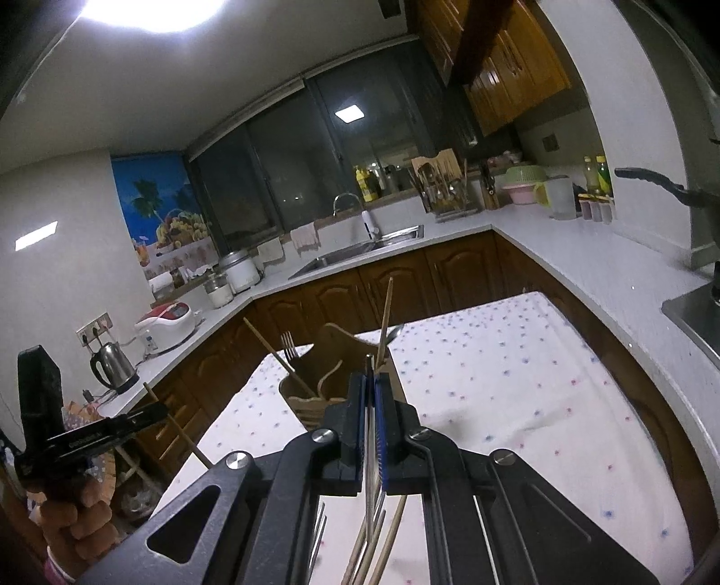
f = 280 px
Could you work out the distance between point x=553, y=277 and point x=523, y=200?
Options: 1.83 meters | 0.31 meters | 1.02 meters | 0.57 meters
1.02 meters
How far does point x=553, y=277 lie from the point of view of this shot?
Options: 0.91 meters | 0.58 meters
0.58 meters
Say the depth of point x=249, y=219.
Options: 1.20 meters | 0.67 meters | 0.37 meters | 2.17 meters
2.17 meters
